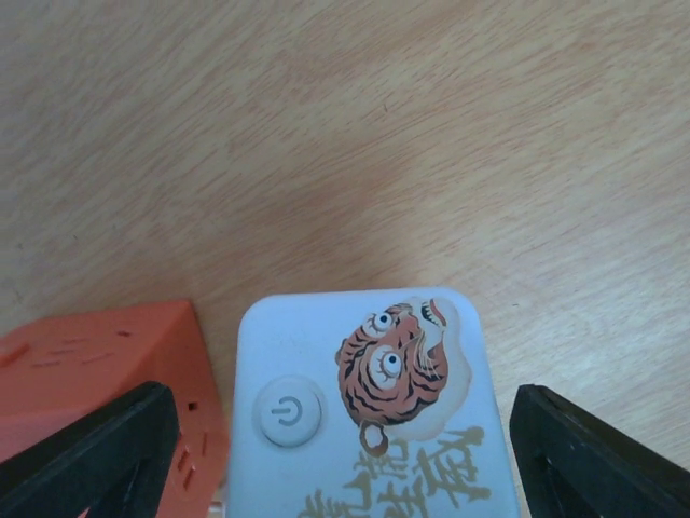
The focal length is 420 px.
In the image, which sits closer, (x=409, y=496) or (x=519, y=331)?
(x=409, y=496)

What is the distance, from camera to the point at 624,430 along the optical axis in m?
0.16

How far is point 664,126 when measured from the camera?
12.7 cm

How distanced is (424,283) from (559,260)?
4.5cm

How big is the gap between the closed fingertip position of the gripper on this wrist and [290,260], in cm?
5.6

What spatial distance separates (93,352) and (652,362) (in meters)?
0.18

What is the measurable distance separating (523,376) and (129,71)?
163 millimetres

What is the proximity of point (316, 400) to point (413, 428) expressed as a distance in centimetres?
2.0

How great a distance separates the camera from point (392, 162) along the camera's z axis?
0.425 feet

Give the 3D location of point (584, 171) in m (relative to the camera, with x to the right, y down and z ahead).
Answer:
(0.076, -0.026, 0.131)

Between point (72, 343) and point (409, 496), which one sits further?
point (72, 343)

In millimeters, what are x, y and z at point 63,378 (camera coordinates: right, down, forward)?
(-66, 29, 99)

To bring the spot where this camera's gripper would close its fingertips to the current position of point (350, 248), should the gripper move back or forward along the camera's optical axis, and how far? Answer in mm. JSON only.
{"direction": "forward", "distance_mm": 42}

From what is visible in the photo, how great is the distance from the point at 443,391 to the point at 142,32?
12.3 centimetres

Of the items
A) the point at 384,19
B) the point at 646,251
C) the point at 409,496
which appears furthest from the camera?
the point at 646,251

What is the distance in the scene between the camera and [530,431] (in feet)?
0.29

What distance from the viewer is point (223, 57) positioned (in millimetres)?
121

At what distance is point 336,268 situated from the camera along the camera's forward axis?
0.14 meters

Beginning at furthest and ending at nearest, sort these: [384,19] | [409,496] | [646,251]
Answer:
[646,251] → [384,19] → [409,496]

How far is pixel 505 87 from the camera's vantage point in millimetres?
124

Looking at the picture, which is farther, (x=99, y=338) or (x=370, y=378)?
(x=99, y=338)

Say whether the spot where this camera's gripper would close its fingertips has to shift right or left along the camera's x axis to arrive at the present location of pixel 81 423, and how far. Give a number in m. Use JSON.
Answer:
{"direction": "left", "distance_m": 0.046}

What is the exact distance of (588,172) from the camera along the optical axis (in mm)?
131

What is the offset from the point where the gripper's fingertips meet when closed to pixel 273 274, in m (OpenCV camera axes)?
(-0.023, -0.028, 0.044)

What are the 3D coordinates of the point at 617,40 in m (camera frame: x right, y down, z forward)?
(0.079, -0.062, 0.120)

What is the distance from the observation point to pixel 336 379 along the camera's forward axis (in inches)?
3.41

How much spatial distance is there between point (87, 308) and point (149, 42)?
0.288 ft
